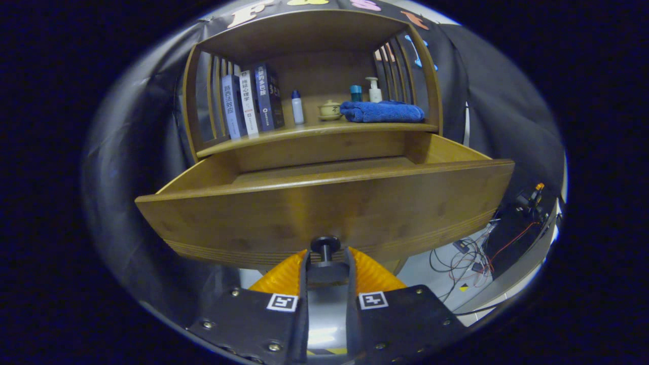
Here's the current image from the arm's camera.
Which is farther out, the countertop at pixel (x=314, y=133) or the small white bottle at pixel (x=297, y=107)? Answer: the small white bottle
